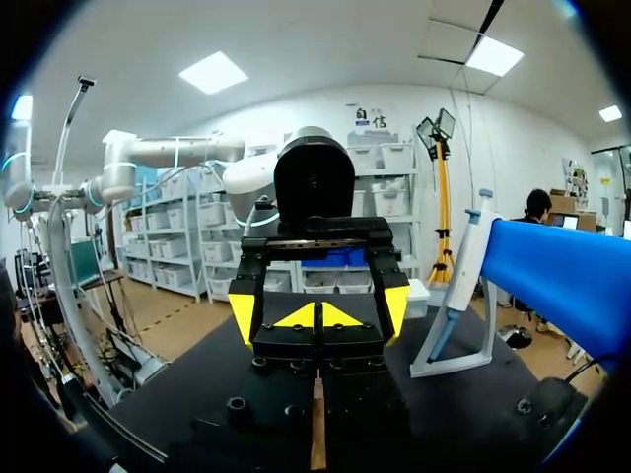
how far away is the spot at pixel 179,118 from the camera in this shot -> 234.5 cm from the camera.
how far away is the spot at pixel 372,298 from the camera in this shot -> 62.6 cm from the camera.
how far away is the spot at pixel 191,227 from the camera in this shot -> 230.4 cm from the camera.
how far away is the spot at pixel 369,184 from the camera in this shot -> 210.8 cm from the camera.
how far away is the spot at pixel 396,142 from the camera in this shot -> 211.8 cm from the camera.
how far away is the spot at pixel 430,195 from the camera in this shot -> 206.2 cm from the camera.
